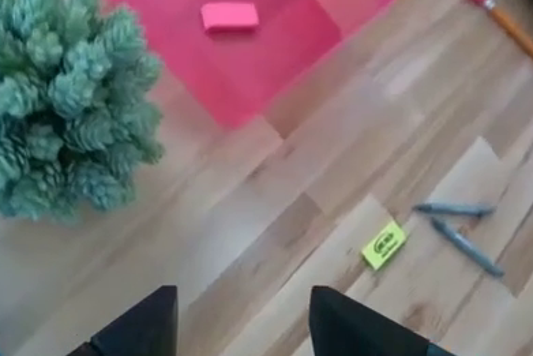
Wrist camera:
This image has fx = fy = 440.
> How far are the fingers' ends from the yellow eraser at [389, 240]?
319 mm
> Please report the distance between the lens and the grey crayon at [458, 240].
411 mm
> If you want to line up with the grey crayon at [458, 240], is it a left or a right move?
right
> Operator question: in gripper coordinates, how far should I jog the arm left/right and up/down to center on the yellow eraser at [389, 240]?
147 mm to the right / 86 mm down
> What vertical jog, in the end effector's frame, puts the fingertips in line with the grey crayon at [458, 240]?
93 mm down
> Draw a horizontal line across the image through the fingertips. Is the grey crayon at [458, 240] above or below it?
above
